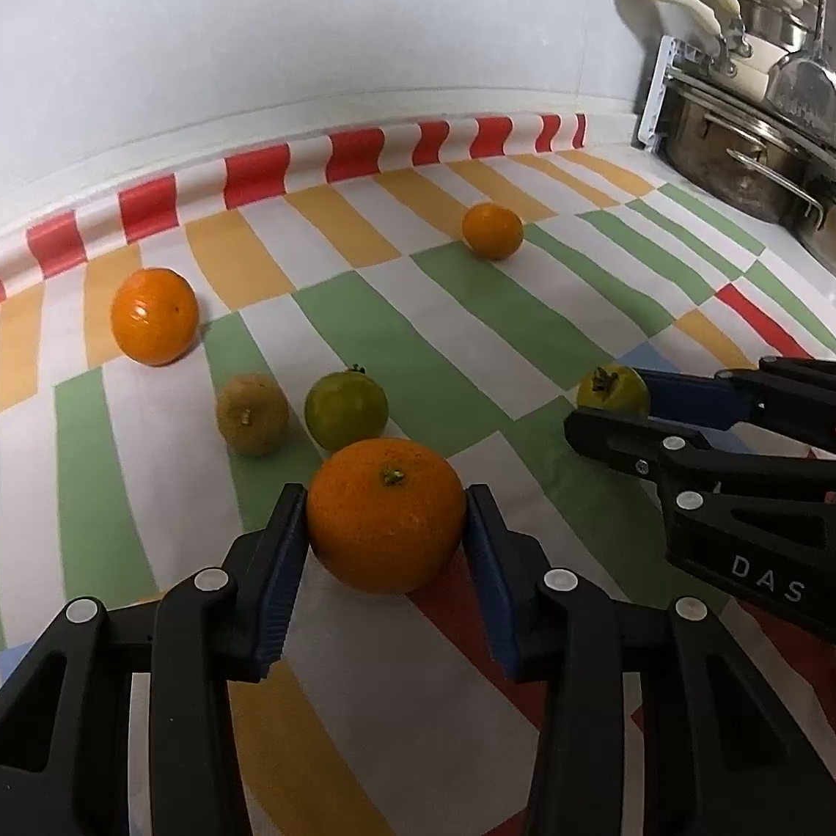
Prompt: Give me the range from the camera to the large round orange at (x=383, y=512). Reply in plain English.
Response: Around 0.099m.

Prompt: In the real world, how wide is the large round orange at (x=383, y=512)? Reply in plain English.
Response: About 0.039m.

